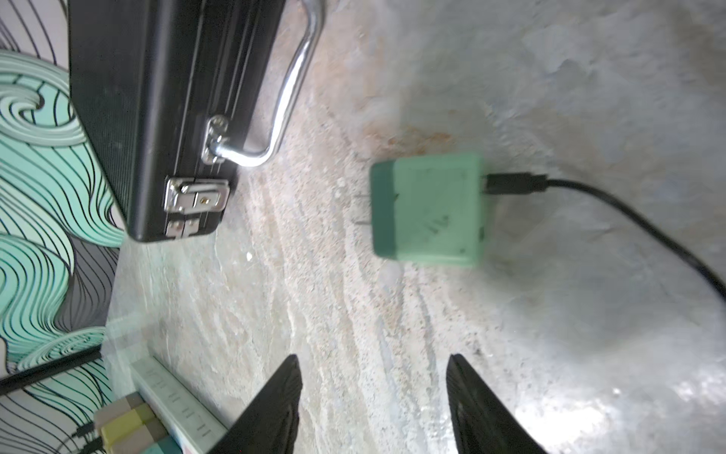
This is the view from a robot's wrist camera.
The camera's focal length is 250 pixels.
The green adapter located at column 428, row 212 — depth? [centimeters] 9.9 centimeters.
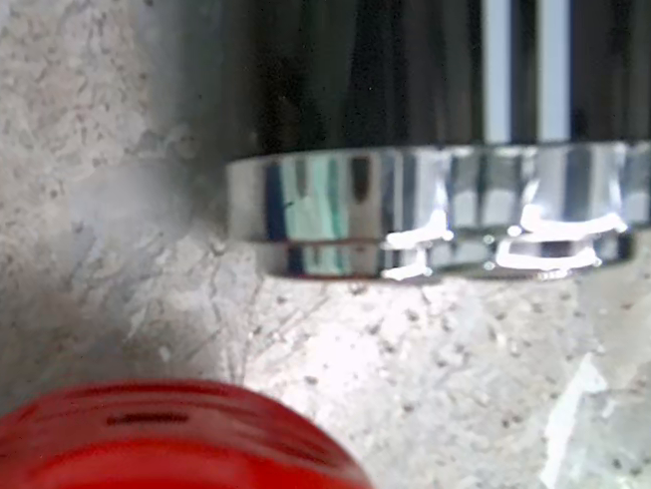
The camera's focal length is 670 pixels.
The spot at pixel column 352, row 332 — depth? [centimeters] 11.1 centimeters.
